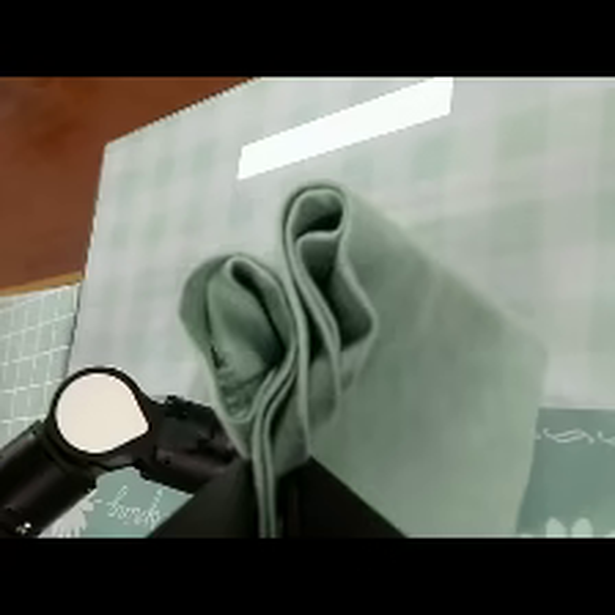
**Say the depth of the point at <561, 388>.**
approx. 43.5 centimetres

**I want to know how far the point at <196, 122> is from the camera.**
approx. 81.9 centimetres

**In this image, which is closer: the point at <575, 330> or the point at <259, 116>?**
the point at <575, 330>

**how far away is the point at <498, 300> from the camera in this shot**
approx. 48.1 centimetres

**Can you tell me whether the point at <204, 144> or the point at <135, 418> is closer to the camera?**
the point at <135, 418>

